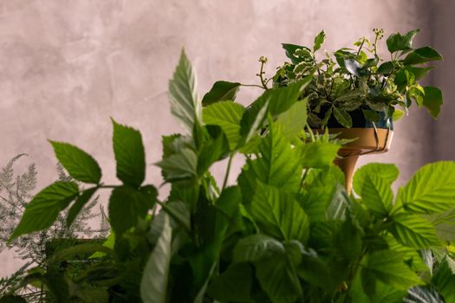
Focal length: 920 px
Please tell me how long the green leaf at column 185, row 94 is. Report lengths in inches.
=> 3.9 inches
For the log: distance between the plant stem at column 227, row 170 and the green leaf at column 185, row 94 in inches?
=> 4.2 inches
